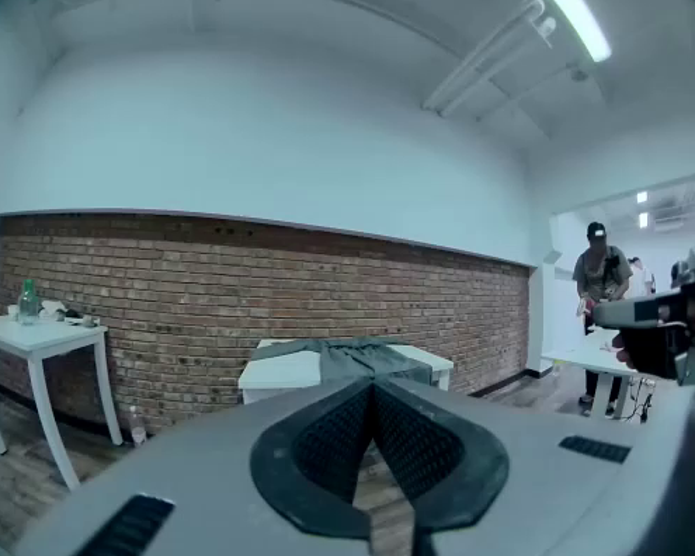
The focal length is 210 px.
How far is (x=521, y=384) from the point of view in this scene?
1.84 m

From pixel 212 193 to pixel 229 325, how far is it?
739mm

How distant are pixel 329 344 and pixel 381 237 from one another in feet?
2.50

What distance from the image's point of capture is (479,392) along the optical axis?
1.73 meters

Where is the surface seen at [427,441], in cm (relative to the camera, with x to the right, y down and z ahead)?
(2.9, 6.2, 6.5)

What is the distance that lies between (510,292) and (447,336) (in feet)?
3.60

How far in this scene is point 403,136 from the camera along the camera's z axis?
145.2cm

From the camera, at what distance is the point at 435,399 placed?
3.13 inches

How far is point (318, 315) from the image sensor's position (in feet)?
4.30

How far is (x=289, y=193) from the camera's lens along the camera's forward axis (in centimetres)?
116.2

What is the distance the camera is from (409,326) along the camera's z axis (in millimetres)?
1513

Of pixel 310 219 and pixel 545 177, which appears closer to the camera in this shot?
pixel 310 219

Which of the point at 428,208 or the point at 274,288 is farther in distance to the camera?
the point at 428,208

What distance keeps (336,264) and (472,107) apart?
229.0cm

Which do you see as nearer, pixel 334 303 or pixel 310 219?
pixel 310 219

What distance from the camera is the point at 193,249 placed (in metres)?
1.10

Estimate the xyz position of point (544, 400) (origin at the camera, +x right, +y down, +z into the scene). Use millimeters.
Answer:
(1906, 1239, 1405)

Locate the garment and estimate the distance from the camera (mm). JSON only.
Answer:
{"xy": [353, 357], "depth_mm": 854}
